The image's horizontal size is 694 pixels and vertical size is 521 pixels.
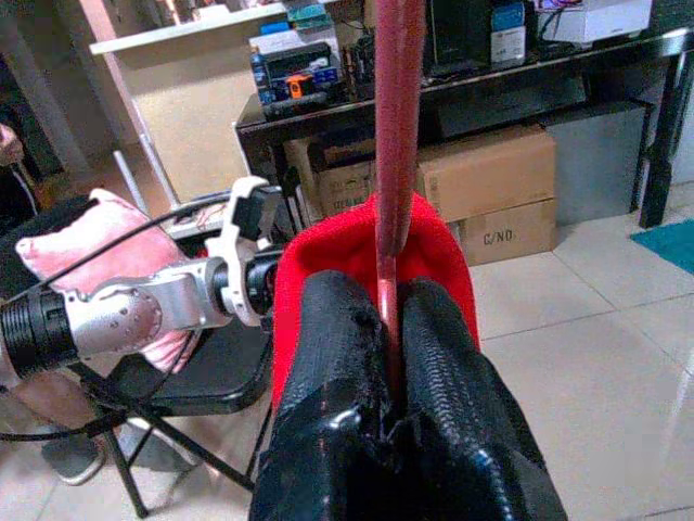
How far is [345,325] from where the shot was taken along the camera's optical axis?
0.070 metres

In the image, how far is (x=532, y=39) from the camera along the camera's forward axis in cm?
144.5

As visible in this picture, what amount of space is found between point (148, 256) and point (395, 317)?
913mm

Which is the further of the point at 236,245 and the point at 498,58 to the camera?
the point at 498,58

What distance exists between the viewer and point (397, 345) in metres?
0.076

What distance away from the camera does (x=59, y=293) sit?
0.368 meters

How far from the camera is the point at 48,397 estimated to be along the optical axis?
3.496 ft

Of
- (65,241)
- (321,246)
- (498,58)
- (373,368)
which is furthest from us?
(498,58)

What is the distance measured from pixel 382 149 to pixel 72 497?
1.416m

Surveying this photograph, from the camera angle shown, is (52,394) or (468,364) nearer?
(468,364)

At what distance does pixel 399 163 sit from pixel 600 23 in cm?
156.3

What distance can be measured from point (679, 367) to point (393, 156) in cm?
129.5

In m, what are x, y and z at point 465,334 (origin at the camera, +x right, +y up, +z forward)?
(0.021, -0.013, 0.075)

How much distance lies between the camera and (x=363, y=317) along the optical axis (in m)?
0.073

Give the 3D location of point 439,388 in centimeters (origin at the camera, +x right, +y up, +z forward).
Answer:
(1.3, -1.8, 6.2)

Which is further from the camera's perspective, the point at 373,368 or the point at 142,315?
the point at 142,315

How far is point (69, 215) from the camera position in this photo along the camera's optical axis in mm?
894

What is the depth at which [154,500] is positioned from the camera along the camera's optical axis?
1.062 metres

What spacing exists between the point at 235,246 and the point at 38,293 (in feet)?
0.545

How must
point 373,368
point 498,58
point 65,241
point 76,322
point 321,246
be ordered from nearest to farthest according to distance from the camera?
point 373,368 < point 321,246 < point 76,322 < point 65,241 < point 498,58

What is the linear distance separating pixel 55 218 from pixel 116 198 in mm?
122

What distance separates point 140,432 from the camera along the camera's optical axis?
1023 millimetres

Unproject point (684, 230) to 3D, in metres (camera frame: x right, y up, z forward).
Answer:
(1.169, 0.098, 1.486)
